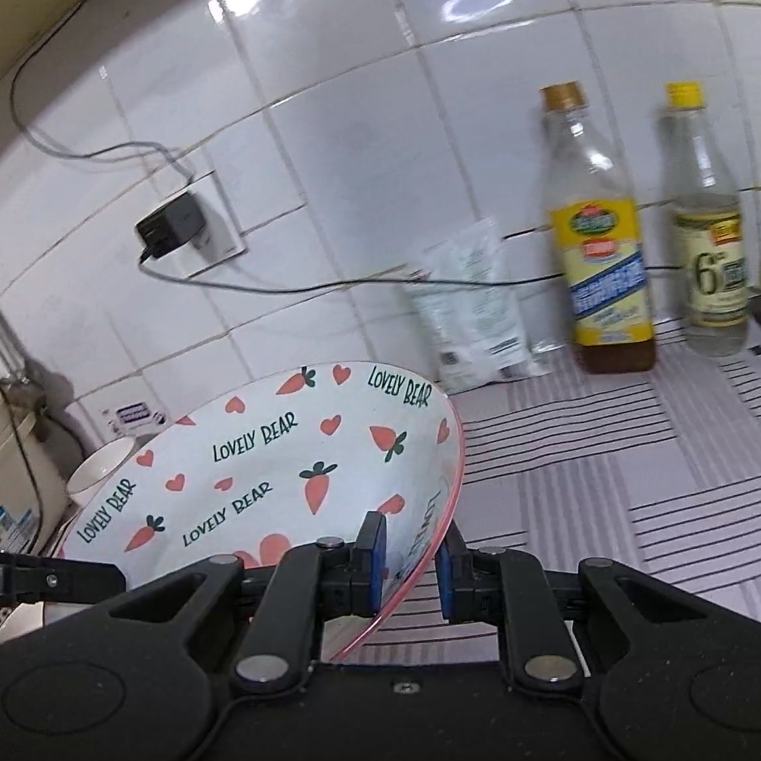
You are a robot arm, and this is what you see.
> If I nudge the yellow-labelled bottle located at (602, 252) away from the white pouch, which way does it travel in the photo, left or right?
right
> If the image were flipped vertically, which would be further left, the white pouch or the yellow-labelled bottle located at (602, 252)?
the white pouch
